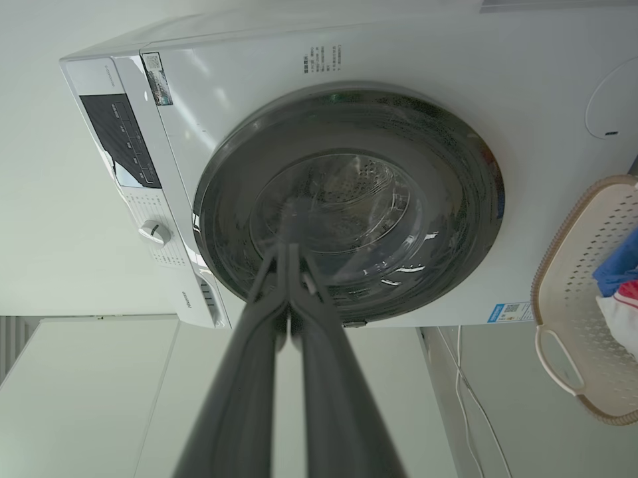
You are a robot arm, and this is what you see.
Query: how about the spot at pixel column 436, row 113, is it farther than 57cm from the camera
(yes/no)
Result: No.
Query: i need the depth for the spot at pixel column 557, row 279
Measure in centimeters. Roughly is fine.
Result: 58cm.
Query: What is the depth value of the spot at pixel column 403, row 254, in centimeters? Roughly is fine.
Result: 64cm.
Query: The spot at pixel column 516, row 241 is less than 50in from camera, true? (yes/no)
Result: Yes.
